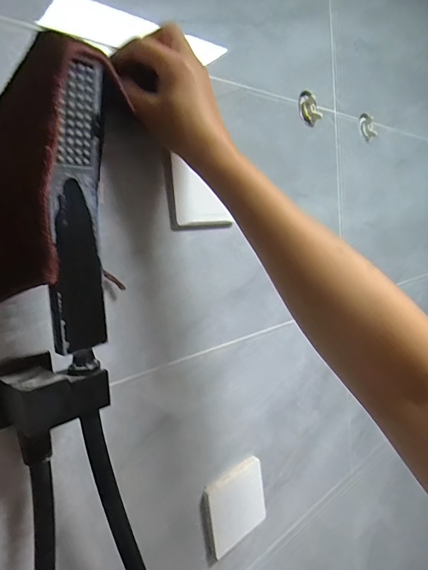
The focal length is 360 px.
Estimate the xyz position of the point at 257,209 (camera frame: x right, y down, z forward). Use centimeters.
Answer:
(3.4, -6.0, 28.3)

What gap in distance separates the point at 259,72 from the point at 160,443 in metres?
0.45

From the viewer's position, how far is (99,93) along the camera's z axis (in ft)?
0.76

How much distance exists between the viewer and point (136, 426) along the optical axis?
13.96 inches

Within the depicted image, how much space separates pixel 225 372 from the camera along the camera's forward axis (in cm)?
43.5

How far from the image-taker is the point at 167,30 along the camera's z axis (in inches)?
12.17

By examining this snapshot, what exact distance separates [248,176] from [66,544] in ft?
1.14

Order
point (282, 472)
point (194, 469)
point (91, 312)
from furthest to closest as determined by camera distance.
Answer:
point (282, 472), point (194, 469), point (91, 312)

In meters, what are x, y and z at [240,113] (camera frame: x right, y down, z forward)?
(0.031, -0.203, 0.426)

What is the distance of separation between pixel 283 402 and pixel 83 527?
0.29 metres

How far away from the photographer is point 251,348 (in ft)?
1.51

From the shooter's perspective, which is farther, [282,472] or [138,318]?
[282,472]

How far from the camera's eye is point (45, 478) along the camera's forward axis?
271mm

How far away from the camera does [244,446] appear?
460 mm

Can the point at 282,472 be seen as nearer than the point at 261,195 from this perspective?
No

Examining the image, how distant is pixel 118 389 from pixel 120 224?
155 millimetres

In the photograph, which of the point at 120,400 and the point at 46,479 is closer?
the point at 46,479

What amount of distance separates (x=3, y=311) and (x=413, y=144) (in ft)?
2.75

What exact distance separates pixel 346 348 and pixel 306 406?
1.012 feet

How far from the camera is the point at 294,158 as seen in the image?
0.51 meters

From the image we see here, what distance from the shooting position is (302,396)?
530mm

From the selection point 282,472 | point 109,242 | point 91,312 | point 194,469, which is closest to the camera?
point 91,312

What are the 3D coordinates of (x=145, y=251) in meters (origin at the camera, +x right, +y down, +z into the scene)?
(-0.068, -0.034, 0.359)
